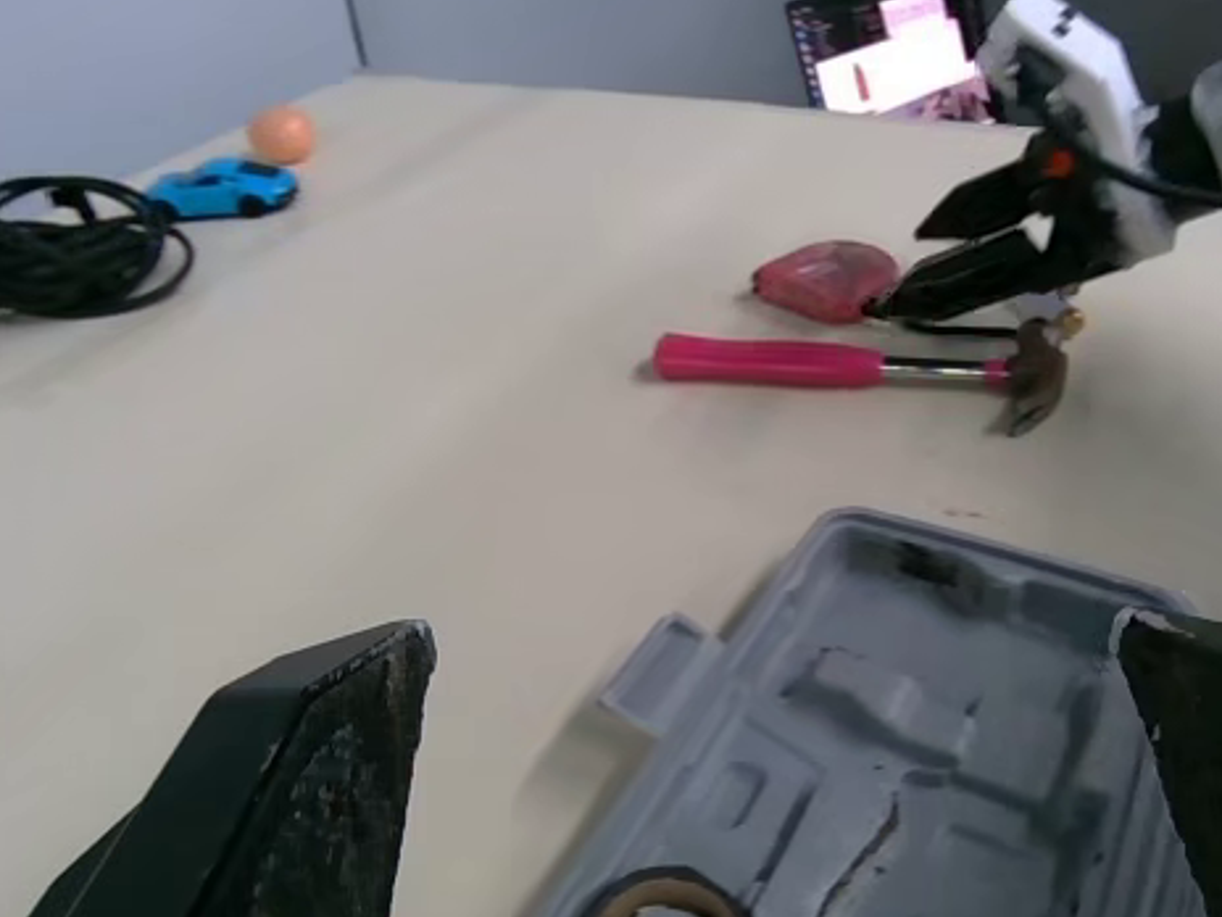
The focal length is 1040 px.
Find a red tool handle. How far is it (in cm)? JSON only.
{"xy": [688, 357], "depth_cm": 45.2}
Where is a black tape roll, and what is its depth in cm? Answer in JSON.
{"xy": [654, 889], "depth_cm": 24.5}
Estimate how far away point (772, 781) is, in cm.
27.4
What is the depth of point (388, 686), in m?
0.09
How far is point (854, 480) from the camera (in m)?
0.39
